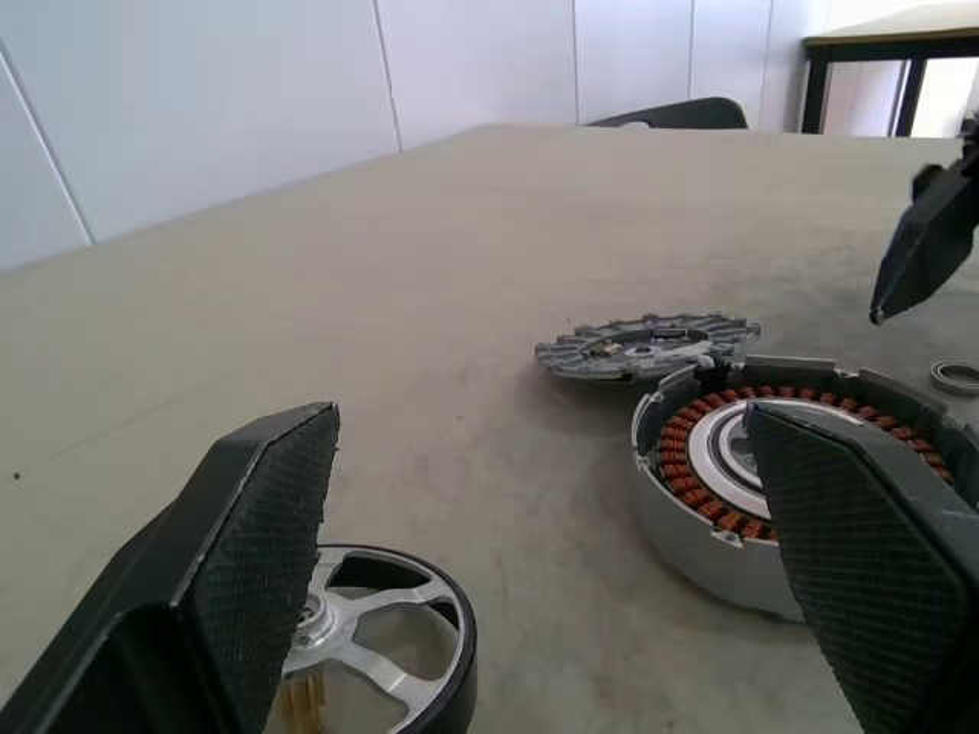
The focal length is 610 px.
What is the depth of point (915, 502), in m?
0.07
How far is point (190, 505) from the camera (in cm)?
6.6
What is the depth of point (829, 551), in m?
0.08
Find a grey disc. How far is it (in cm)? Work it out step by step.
Pixel: (647, 347)
Edge pixels: (543, 365), (759, 328)
Size in the image = sqrt((759 - 543)^2 + (365 - 328)^2) = 219 px
Real size ≈ 9.3 cm
Distance from the camera = focal length * real size / size in the image = 610 * 9.3 / 219 = 25.9 cm
